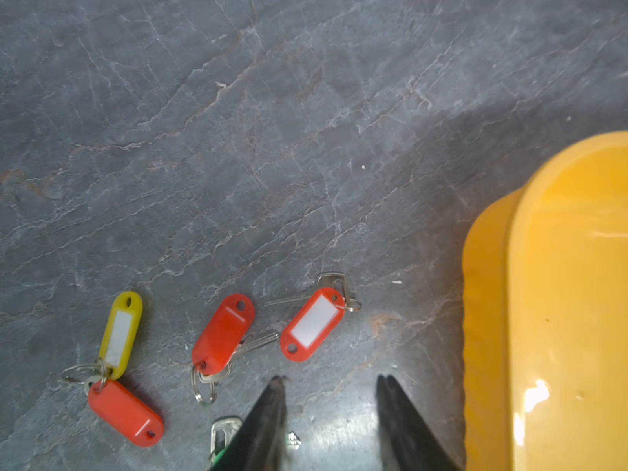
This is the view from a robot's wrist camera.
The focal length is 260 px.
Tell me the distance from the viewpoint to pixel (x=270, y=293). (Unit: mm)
168

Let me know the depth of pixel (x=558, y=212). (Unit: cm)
15.3

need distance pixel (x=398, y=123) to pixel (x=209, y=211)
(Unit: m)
0.134

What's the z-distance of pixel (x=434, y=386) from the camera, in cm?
15.5

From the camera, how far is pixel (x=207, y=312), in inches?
6.7

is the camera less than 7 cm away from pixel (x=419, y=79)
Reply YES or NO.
NO

